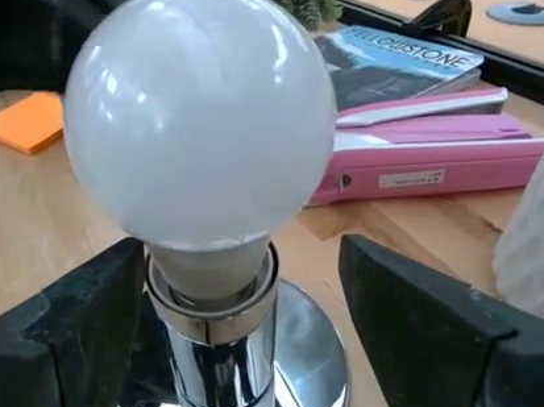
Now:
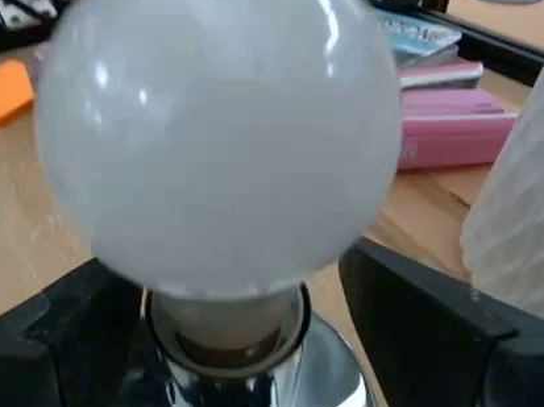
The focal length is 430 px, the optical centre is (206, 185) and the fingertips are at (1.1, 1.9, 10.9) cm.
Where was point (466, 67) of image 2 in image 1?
[490, 92]
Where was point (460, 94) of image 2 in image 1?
[484, 119]
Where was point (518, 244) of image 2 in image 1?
out of view
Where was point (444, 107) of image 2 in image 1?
[469, 132]
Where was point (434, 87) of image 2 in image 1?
[457, 112]
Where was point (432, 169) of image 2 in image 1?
[460, 194]
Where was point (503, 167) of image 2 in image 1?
[535, 195]
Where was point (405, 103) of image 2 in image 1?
[428, 128]
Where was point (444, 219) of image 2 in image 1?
[475, 243]
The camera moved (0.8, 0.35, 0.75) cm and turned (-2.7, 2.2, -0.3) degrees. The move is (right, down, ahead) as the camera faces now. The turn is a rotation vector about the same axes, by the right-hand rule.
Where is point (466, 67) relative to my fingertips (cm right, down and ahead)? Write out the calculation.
In image 1: (490, 92)
Lens distortion: small
Corrected for the turn = (490, 92) rotated by (2.7, -2.2, 0.3) degrees = (470, 75)
Parallax in y = 75 - 67 = 8 px, too small to triangulate
Depth by eye ≈ 28.3 cm
Right of the camera ≈ 17.3 cm
Down from the camera ≈ -7.8 cm
From the fingertips = (right, down, depth) - fingertips = (17.3, -7.8, 28.3) - (1.1, 1.9, 10.9) = (16.2, -9.7, 17.4) cm
Between the fingers? no
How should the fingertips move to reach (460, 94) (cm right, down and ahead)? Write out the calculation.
In image 1: (484, 119)
Lens distortion: small
Corrected for the turn = (484, 119) rotated by (2.7, -2.2, 0.3) degrees = (464, 101)
Parallax in y = 101 - 94 = 7 px, too small to triangulate
Depth by eye ≈ 26.5 cm
Right of the camera ≈ 15.8 cm
Down from the camera ≈ -5.7 cm
From the fingertips = (right, down, depth) - fingertips = (15.8, -5.7, 26.5) - (1.1, 1.9, 10.9) = (14.7, -7.6, 15.6) cm
Between the fingers? no
